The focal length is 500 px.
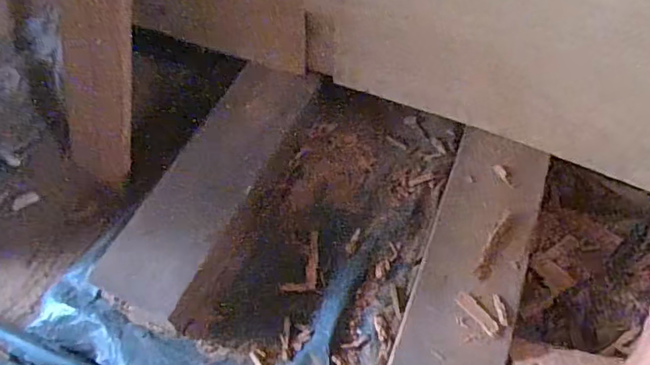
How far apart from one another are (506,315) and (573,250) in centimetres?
18.3

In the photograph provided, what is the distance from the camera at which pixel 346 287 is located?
64.5 centimetres

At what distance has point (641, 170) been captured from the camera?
0.630 meters

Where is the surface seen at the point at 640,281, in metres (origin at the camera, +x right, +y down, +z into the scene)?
(0.409, 0.129, 0.655)

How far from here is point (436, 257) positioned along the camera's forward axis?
59.2 cm

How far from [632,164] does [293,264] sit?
44.4cm

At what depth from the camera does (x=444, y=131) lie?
2.490 ft

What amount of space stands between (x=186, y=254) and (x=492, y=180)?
15.64 inches

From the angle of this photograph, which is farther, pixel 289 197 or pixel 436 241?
pixel 289 197

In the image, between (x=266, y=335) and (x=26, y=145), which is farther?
(x=26, y=145)

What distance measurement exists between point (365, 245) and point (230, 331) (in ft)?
0.669

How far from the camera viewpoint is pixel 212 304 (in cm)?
60.9

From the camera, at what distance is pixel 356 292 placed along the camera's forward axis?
64.1cm

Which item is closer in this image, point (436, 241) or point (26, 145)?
point (436, 241)

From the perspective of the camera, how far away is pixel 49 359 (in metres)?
0.590

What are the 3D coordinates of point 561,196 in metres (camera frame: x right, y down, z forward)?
(0.332, 0.019, 0.709)

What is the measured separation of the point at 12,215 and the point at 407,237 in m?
0.557

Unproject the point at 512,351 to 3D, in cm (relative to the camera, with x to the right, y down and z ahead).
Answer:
(20.5, 18.6, 55.3)

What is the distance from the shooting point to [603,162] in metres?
0.646

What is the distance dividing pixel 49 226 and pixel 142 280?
0.208m

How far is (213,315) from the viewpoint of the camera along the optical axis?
607mm
